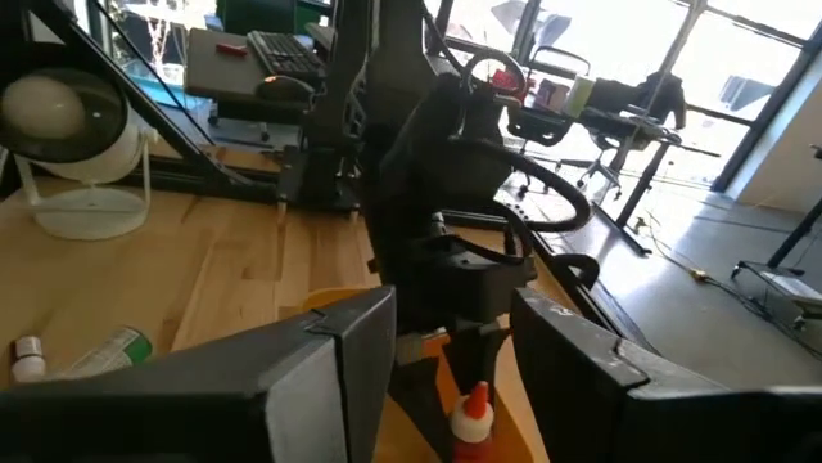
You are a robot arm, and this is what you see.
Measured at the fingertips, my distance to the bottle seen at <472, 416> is 20.0 cm.
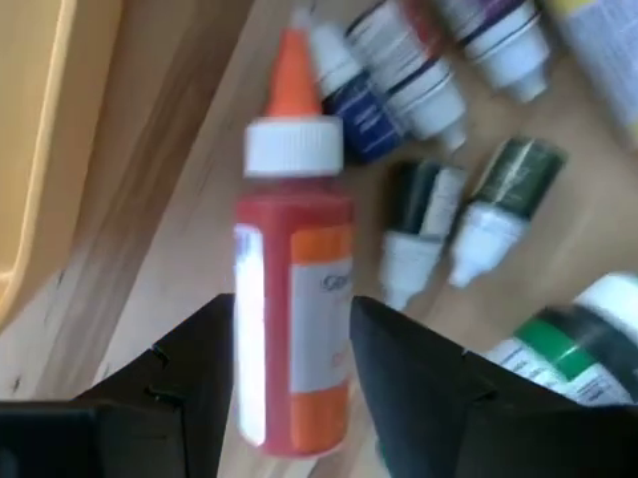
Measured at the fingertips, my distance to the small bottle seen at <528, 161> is 8.3 cm.
